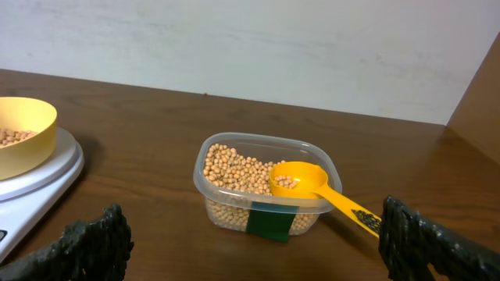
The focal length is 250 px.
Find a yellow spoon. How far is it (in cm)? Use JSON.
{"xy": [301, 181], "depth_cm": 30.7}
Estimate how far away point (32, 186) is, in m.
0.262
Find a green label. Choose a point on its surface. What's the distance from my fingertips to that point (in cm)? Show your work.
Where the fingertips would meet: at (247, 232), depth ≈ 9.5 cm
Green label: at (269, 221), depth ≈ 26.5 cm
Ahead = object depth - fingertip depth = 26.5 - 9.5 = 17.0 cm
Right of the fingertips ≈ 2.3 cm
Down from the fingertips ≈ 5.1 cm
Total distance = √(ahead² + right² + down²) = √(17.0² + 2.3² + 5.1²) = 17.9 cm
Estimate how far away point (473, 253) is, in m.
0.056
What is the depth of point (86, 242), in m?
0.076
